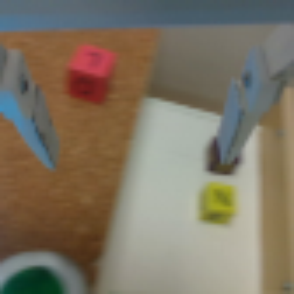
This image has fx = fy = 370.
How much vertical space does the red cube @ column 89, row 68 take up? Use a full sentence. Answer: The red cube @ column 89, row 68 stands 3.8 cm high.
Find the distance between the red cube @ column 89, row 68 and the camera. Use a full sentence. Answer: Looking through the camera, the red cube @ column 89, row 68 is about 32.9 cm away.
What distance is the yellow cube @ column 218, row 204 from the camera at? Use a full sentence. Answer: Judging by eye, the yellow cube @ column 218, row 204 is 43.9 cm from the camera.
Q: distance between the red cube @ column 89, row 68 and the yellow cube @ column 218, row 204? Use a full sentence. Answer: The real-world distance between the red cube @ column 89, row 68 and the yellow cube @ column 218, row 204 is approximately 22.3 cm.
